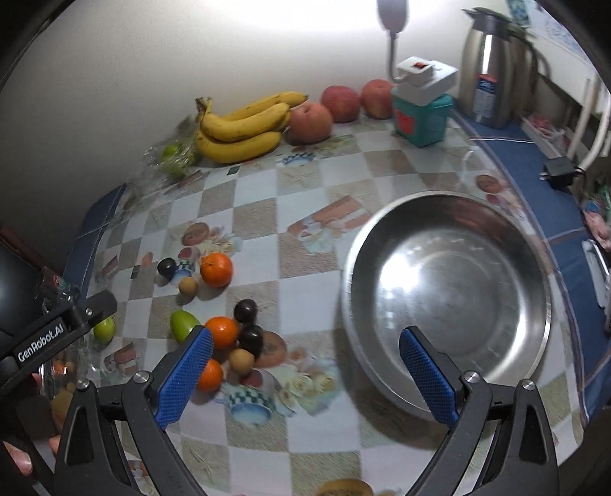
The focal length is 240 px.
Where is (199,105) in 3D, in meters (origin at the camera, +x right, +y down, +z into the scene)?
(-0.197, -0.297, 0.337)

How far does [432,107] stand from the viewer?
23.7cm

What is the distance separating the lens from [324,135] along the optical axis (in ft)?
1.12

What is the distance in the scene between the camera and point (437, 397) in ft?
0.21

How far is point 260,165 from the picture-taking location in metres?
0.35

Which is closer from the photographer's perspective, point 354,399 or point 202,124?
point 354,399

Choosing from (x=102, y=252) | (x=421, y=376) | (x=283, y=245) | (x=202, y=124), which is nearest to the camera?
(x=421, y=376)

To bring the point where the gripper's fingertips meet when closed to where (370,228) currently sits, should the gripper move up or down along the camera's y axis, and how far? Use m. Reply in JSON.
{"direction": "up", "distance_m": 0.070}

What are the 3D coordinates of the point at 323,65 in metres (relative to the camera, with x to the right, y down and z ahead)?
(0.037, -0.381, 0.334)

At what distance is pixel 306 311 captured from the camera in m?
0.23

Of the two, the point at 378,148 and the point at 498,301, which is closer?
the point at 498,301

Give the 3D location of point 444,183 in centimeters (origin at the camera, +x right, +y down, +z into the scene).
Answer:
(19.2, -10.8, 26.6)

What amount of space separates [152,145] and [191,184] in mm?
238

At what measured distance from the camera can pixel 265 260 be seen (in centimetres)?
27.3

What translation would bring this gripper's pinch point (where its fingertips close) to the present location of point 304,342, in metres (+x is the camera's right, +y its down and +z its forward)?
(-0.001, 0.042, 0.090)

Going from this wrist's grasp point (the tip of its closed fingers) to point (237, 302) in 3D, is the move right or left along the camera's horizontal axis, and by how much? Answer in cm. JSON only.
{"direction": "left", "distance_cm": 7.6}

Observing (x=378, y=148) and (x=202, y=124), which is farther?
(x=202, y=124)

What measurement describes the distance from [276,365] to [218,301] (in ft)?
0.34

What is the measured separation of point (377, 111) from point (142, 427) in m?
0.48

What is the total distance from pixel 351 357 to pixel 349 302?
0.06 meters

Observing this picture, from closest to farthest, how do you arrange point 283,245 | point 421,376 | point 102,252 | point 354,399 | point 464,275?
point 421,376
point 354,399
point 464,275
point 283,245
point 102,252

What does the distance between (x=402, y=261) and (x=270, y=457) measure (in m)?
0.24

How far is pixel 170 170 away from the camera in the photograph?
1.252 feet

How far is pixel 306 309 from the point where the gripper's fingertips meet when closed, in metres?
0.11

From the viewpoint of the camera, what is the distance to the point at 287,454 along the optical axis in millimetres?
168

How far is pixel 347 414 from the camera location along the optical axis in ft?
0.58

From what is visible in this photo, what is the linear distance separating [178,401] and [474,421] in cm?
10.1
